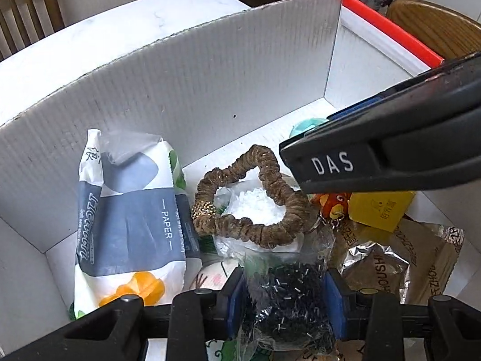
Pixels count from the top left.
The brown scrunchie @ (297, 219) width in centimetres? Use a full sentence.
The span of the brown scrunchie @ (297, 219) from edge to edge is 5.4 cm.
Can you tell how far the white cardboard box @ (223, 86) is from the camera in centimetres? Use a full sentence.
In camera coordinates, the white cardboard box @ (223, 86) has a depth of 21.5 cm.
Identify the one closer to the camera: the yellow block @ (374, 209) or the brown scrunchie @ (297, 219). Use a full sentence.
Weighing the yellow block @ (374, 209) against the brown scrunchie @ (297, 219) for camera distance, the nearer is the brown scrunchie.
